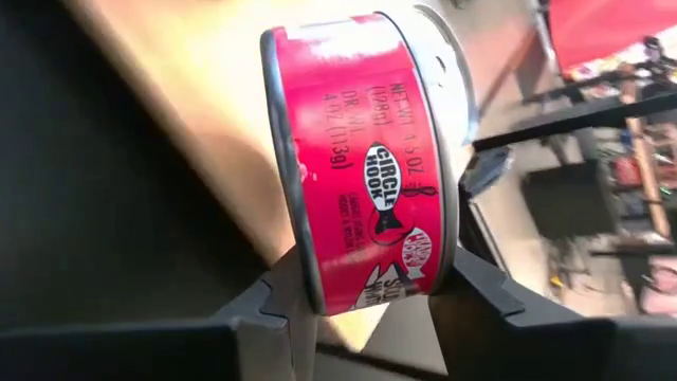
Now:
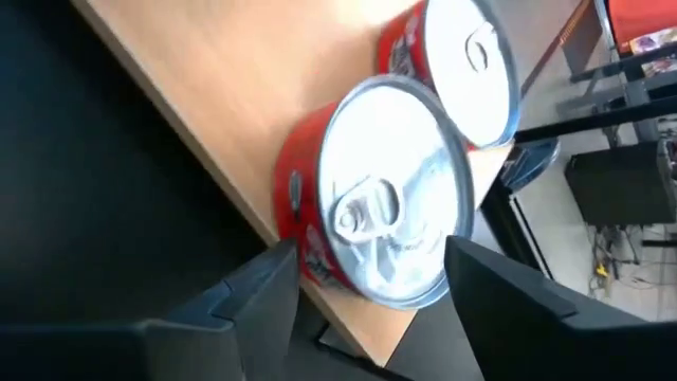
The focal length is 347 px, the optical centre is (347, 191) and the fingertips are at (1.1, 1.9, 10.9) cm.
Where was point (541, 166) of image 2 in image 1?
[497, 173]
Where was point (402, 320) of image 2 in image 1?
[379, 308]
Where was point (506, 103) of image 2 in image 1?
[464, 110]
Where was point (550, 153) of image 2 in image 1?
[504, 161]
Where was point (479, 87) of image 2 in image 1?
[444, 98]
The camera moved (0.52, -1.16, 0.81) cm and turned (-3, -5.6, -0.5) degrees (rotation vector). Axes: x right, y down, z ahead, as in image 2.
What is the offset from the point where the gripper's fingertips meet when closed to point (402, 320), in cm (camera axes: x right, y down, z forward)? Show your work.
In image 1: (379, 308)
Lens distortion: small
Corrected for the turn = (379, 308) rotated by (3, 5.6, 0.5) degrees = (412, 290)
Shift in y = 290 - 320 = -30 px
Pixels from centre = 290 - 191 = 99 px
Depth = (focal length * move down - pixels from centre * move ahead) / shift = (347 * (-1.16) - 99 * 0.81) / (-30) = (-402.52 - 80.19) / (-30) = -482.71 / (-30) = 16.1 cm
Right of the camera = (x - centre x) * depth / focal length = (402 - 347) * 16.1 / 347 = 2.6 cm
Down from the camera = (y - centre y) * depth / focal length = (320 - 191) * 16.1 / 347 = 6.0 cm
Offset = (right, down, depth) - fingertips = (2.6, 6.0, 16.1) - (1.1, 1.9, 10.9) = (1.5, 4.1, 5.2) cm
Is that point where the fingertips would close? no
